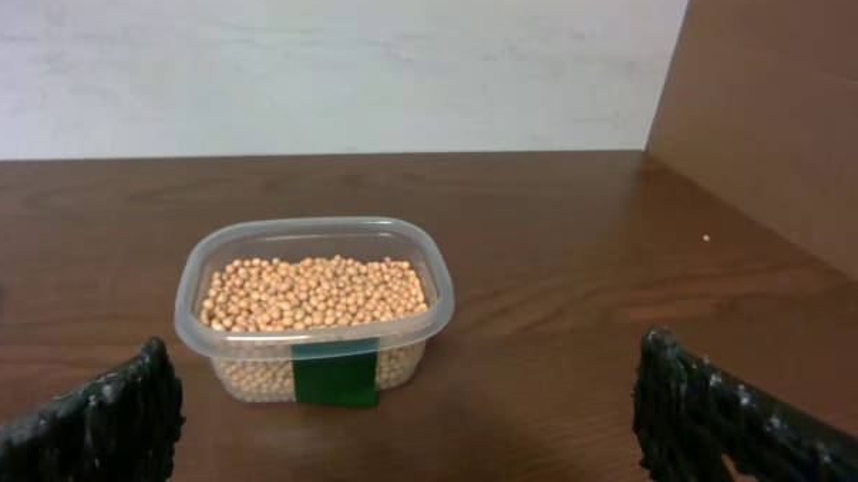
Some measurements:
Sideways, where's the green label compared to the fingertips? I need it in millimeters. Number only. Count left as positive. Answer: +36
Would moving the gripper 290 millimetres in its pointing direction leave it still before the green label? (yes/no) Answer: No.
